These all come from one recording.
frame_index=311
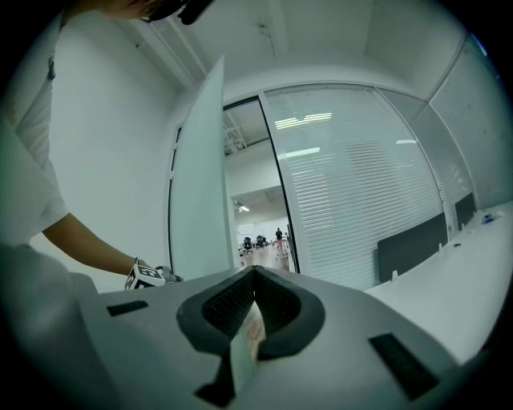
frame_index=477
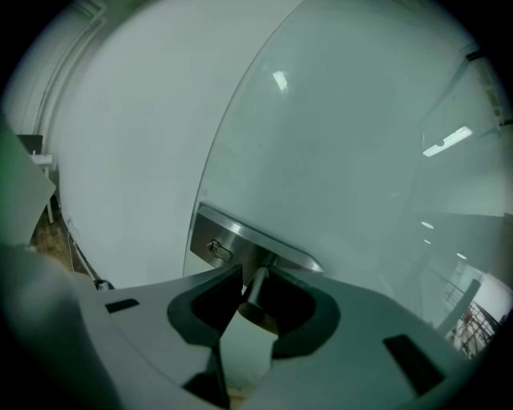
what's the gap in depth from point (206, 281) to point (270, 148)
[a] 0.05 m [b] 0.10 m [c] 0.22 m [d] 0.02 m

[a]

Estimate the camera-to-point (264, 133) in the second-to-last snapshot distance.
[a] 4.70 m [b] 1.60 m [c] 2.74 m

[c]

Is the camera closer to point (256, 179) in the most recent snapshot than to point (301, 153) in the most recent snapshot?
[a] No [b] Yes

[a]

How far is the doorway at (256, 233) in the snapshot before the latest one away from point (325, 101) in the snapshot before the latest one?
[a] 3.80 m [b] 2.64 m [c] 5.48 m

[a]

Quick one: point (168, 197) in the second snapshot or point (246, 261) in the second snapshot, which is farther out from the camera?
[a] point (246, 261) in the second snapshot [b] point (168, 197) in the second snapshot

[b]

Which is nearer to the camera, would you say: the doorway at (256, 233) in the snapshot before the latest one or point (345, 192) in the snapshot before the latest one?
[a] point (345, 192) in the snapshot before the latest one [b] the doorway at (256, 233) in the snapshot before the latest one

[a]

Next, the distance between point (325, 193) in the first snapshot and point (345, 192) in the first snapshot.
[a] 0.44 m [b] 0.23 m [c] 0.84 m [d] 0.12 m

[d]

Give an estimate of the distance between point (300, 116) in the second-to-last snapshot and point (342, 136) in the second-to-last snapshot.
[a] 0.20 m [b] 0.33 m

[b]

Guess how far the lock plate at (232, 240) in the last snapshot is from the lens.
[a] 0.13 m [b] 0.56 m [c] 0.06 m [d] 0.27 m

[a]

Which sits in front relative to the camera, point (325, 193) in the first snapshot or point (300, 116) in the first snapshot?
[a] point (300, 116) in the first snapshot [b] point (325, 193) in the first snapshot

[b]

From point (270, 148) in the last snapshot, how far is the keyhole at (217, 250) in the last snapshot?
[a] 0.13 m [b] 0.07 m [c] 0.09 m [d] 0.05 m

[a]

